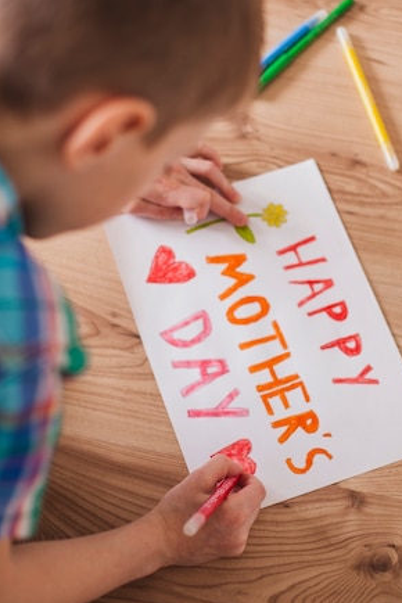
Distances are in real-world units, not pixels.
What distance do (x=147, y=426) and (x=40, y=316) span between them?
0.32m

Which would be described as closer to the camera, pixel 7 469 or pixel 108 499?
pixel 7 469

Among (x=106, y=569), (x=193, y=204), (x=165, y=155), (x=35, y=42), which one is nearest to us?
(x=35, y=42)

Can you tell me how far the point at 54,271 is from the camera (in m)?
0.79

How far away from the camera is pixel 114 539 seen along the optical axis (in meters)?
0.67

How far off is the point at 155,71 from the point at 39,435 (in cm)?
21

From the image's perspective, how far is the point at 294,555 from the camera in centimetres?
71

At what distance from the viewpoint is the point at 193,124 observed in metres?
0.47

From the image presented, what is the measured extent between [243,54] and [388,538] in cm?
45

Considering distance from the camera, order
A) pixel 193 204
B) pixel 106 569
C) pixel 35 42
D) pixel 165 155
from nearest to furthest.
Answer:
pixel 35 42 → pixel 165 155 → pixel 106 569 → pixel 193 204

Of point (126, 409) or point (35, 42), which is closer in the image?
point (35, 42)

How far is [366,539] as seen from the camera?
28.1 inches

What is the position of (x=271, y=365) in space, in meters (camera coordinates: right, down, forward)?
(0.06, 0.06, 0.75)

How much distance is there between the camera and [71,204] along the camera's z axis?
485 mm

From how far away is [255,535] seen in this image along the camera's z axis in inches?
28.0

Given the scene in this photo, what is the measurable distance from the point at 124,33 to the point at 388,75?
0.53m

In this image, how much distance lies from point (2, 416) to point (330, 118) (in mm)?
538

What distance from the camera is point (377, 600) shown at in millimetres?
699

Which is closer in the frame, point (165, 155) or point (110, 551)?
point (165, 155)

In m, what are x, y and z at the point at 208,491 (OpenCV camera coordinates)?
(0.01, 0.16, 0.69)

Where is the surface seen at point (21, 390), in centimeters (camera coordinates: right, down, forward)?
(-9, 5, 43)

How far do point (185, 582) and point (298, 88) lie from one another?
19.8 inches

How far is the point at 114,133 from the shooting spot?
424 millimetres
